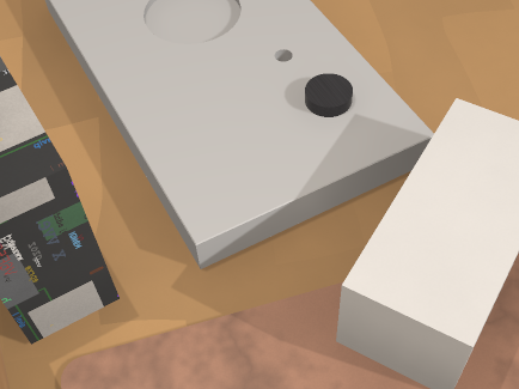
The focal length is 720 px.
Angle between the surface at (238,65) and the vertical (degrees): 90
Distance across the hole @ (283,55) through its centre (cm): 0.9
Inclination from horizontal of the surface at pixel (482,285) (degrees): 0
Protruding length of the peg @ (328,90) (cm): 0.7
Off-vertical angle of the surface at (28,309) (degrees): 0
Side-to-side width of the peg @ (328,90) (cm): 2.3
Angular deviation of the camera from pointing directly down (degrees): 38
